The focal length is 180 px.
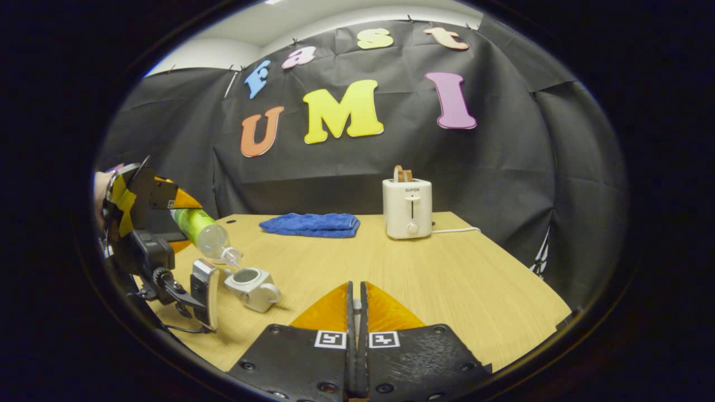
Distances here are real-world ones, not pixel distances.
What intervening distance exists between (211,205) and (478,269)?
1.349 m

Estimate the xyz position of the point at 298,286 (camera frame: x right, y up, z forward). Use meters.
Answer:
(-0.109, -0.161, 0.270)

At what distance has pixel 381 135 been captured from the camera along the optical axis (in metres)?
0.627

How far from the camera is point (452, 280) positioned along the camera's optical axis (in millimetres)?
244

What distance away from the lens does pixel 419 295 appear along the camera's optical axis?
0.225 meters

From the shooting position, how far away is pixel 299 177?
746 millimetres

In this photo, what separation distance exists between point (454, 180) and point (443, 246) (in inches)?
13.35

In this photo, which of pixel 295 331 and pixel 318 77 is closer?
pixel 295 331

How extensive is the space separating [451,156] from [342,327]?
66.0 centimetres

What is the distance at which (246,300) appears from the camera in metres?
0.175

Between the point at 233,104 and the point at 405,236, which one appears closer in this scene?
the point at 405,236

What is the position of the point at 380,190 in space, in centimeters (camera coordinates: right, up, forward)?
(7.8, 7.0, 67.7)

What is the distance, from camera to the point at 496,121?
0.442 meters

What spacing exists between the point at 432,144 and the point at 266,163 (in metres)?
0.762

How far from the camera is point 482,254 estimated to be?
305mm

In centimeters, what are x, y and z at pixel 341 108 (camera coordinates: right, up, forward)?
(-7.8, 46.8, 64.3)

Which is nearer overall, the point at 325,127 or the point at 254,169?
the point at 325,127

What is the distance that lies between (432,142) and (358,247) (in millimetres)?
480

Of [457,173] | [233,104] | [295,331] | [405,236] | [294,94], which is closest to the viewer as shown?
[295,331]

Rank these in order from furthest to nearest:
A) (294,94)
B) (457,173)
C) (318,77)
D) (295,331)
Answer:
1. (294,94)
2. (318,77)
3. (457,173)
4. (295,331)

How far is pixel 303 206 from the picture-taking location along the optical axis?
30.58 inches

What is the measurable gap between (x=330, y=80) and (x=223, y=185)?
0.938 meters

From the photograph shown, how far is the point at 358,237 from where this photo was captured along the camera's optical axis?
51.0 centimetres
